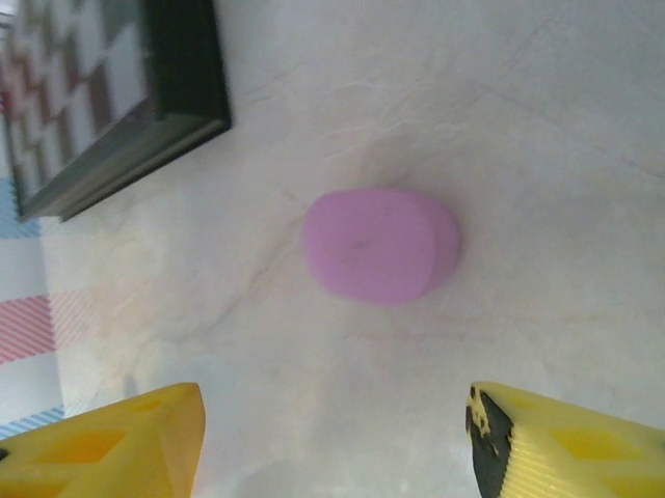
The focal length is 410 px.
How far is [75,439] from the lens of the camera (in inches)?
2.74

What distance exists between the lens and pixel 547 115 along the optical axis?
12.2cm

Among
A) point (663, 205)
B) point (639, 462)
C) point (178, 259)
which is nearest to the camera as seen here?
point (639, 462)

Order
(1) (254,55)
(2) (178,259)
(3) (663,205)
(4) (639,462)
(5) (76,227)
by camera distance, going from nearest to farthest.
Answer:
(4) (639,462) < (3) (663,205) < (1) (254,55) < (2) (178,259) < (5) (76,227)

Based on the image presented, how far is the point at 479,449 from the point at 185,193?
0.241 metres

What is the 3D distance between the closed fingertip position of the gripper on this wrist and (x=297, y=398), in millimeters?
132

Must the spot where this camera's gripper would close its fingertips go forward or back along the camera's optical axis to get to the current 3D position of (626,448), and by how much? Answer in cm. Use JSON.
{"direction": "back", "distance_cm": 2.9}

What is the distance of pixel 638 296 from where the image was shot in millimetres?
111

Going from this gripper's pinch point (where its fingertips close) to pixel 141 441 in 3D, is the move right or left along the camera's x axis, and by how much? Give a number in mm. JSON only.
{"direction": "left", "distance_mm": 32}

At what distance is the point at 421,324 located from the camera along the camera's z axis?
0.159 m

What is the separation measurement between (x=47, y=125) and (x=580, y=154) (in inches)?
15.09

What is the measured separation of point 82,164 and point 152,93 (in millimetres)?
121

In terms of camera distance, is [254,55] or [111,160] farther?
[111,160]

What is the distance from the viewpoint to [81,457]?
0.070 metres

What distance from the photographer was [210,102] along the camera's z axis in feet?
0.721

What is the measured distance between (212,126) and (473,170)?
0.497 ft

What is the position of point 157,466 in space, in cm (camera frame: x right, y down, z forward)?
(-3.0, 3.8, 7.0)

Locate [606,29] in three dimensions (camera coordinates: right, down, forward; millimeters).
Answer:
(76, -60, 110)

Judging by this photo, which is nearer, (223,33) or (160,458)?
(160,458)

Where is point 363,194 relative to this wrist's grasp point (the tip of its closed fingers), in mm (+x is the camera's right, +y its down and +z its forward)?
(11, -54, 48)

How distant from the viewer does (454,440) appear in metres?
0.155

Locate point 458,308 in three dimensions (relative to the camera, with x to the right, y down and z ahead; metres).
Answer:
(0.048, 0.021, 0.148)

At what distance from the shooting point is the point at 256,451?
249 millimetres

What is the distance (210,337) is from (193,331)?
0.022 meters

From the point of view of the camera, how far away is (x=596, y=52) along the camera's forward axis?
0.367 feet

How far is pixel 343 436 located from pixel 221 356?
0.105 metres

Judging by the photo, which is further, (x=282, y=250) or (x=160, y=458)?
(x=282, y=250)
